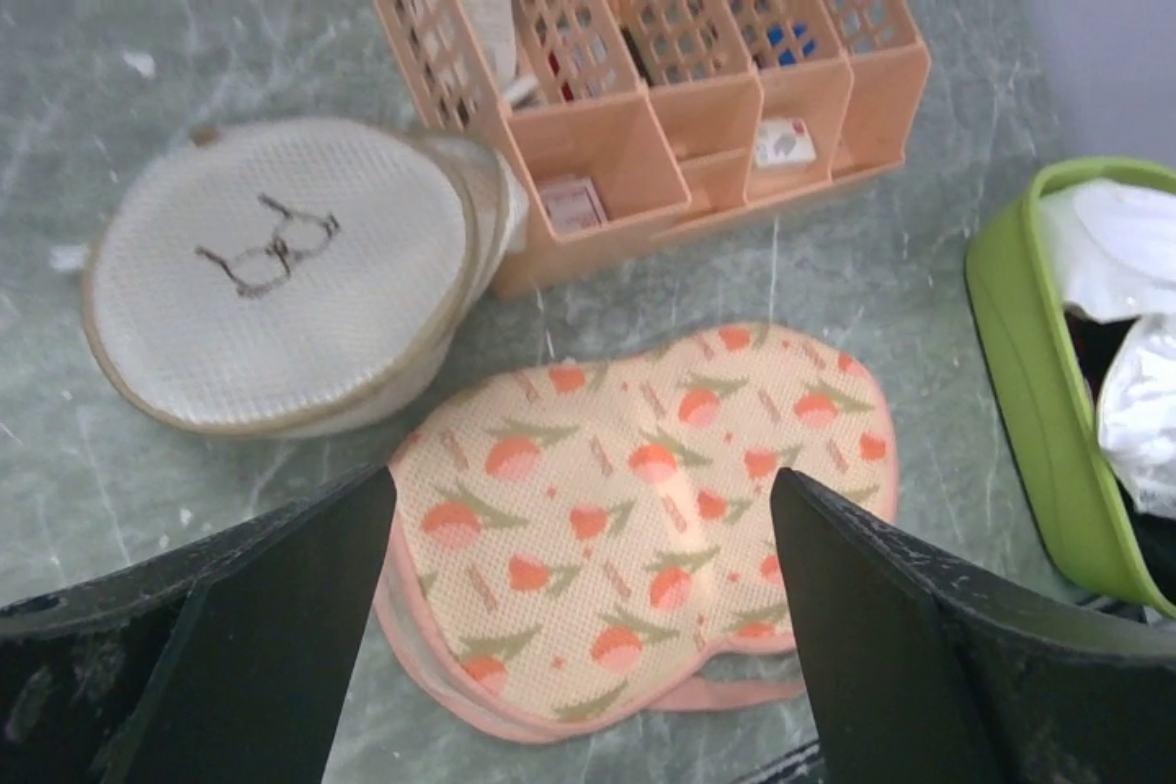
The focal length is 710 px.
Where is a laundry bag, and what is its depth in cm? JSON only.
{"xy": [579, 572], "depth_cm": 34.5}
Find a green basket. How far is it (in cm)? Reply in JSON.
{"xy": [1026, 342], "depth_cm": 52.9}
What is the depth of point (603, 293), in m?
0.429
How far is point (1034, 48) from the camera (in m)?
0.712
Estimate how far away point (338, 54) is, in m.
0.386
